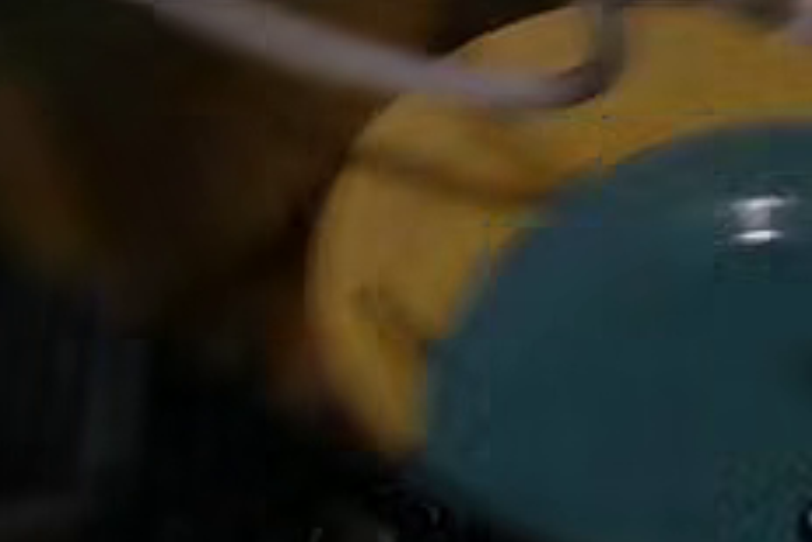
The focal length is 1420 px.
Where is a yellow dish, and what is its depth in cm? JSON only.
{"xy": [439, 187], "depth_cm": 50.9}
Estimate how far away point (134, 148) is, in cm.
44.7
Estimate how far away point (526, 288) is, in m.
0.42
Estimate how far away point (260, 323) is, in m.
0.50
